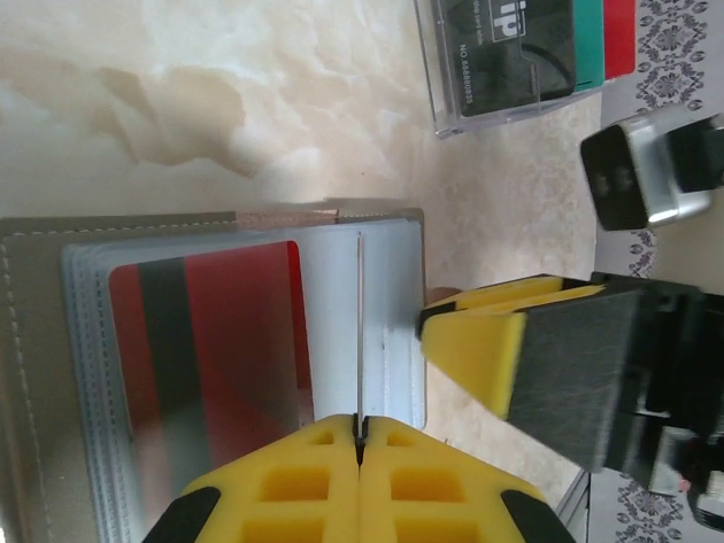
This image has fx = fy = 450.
From the lens, pixel (223, 270) is about 11.9 cm away.
Of pixel (64, 201) and pixel (523, 487), the one sitting further away is pixel (64, 201).
Between pixel (386, 184) and pixel (441, 171), the one more in the foreground is pixel (386, 184).
Between pixel (289, 529) and pixel (509, 74), the one that comes first in depth is pixel (289, 529).
